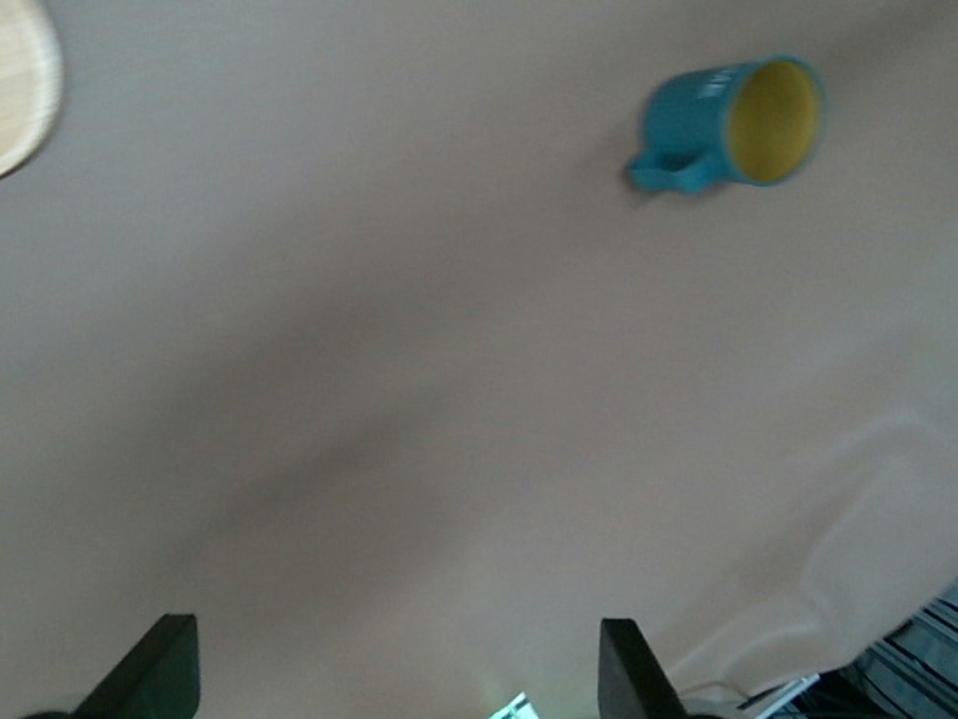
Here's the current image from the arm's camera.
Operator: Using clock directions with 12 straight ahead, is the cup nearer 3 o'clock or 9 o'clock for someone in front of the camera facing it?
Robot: 9 o'clock
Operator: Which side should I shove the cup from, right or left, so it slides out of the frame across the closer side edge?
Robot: left
